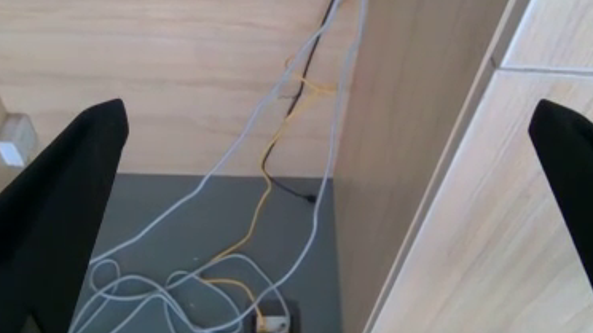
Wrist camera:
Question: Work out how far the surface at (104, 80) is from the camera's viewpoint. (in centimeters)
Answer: ~108.3 cm

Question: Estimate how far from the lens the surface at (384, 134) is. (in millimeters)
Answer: ~769 mm

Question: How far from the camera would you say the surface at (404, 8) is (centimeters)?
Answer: ~67.5 cm

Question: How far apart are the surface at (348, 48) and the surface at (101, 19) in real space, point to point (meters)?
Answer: ~0.454 m

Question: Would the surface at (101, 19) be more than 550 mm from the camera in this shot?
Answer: Yes

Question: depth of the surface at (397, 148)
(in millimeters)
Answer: ~704 mm

